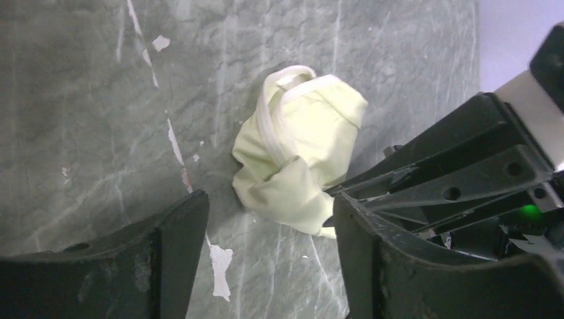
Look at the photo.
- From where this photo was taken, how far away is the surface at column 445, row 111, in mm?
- approximately 419 mm
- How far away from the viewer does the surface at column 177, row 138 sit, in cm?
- approximately 15.0 cm
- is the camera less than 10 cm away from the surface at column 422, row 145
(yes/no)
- no
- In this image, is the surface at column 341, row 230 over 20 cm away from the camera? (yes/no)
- no
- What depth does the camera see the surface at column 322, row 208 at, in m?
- approximately 0.176 m
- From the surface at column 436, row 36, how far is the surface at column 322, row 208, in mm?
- approximately 334 mm
